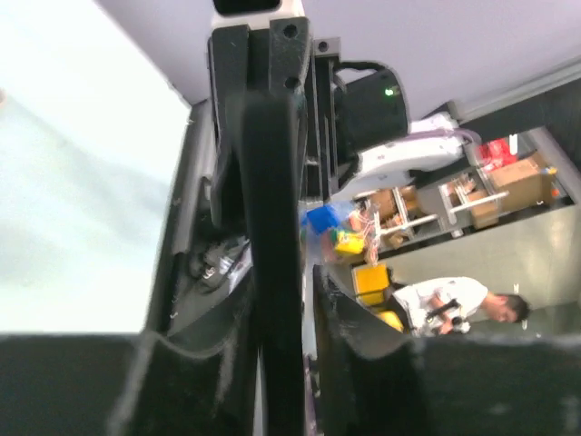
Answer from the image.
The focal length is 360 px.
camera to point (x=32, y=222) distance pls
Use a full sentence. The range from the camera to point (x=32, y=222) is 0.333 meters.
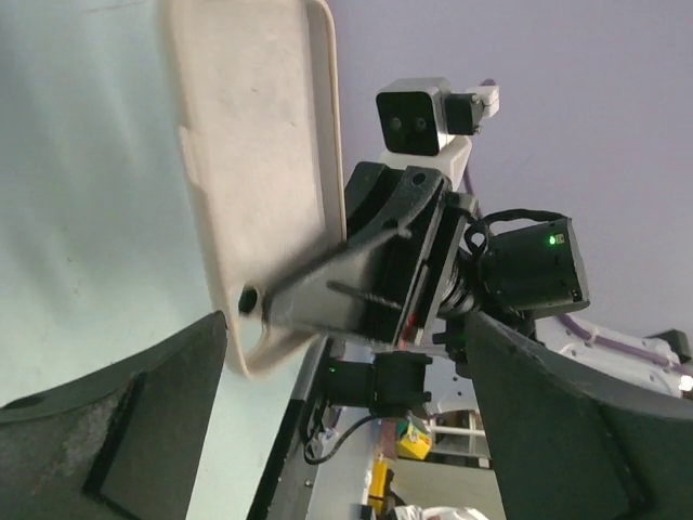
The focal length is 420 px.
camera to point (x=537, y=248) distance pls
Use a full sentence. The range from the camera to point (x=537, y=248) is 0.269 meters.
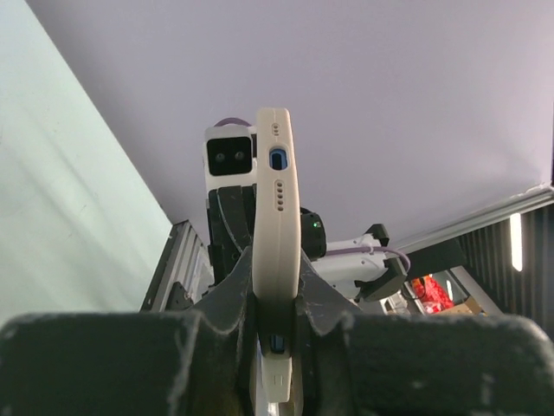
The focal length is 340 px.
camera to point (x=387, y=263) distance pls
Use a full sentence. The range from the camera to point (x=387, y=263) is 0.505 meters.
